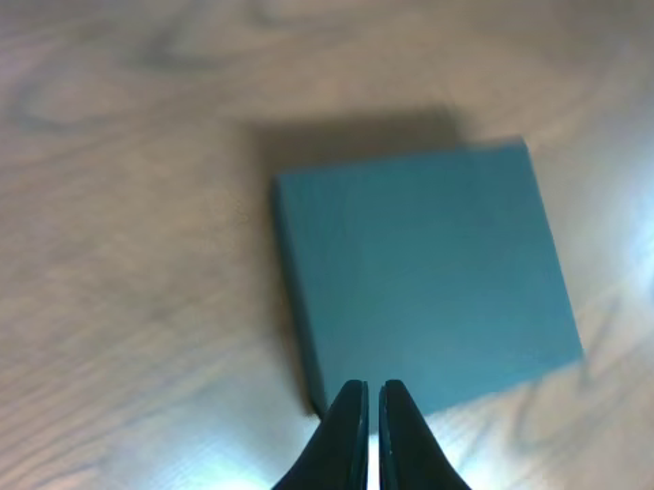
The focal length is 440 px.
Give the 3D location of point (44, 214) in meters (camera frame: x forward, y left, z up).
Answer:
(0.349, 0.209, 0.023)

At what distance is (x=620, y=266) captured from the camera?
45.2cm

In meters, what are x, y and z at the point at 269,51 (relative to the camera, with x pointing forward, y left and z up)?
(0.392, 0.050, 0.169)

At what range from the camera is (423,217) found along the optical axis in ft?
1.043

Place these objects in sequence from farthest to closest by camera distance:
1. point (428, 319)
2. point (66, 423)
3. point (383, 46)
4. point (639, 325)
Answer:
1. point (639, 325)
2. point (383, 46)
3. point (66, 423)
4. point (428, 319)

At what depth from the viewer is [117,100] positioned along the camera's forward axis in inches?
14.36

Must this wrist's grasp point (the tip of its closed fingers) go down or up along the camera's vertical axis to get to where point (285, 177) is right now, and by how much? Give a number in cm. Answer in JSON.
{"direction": "up", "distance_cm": 8.1}

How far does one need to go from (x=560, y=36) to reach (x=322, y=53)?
0.888 feet

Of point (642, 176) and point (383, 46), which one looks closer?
point (383, 46)

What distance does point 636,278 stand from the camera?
45.5 centimetres

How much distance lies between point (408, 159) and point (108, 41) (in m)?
0.256

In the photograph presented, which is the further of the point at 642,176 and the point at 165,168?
the point at 642,176

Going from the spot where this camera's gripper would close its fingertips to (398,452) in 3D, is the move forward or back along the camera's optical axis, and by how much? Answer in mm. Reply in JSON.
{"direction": "back", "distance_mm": 33}

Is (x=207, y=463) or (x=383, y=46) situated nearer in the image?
(x=207, y=463)

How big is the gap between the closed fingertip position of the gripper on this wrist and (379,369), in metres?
0.216

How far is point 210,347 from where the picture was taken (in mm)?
364

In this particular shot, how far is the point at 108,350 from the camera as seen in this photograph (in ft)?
1.147

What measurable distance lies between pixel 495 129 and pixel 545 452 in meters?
0.327

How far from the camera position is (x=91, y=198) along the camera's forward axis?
0.356 metres

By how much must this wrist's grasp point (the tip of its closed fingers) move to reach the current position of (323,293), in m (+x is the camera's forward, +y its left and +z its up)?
(0.203, 0.010, 0.002)

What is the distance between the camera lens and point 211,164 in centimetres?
37.5

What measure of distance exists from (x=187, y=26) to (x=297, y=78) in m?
0.098

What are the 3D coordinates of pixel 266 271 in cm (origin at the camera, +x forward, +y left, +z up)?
(37.7, 5.0, -2.2)

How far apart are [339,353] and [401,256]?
79 mm

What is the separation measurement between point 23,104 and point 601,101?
54.5 centimetres

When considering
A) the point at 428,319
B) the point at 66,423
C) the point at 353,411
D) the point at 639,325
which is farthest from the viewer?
the point at 639,325

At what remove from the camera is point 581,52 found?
0.462m
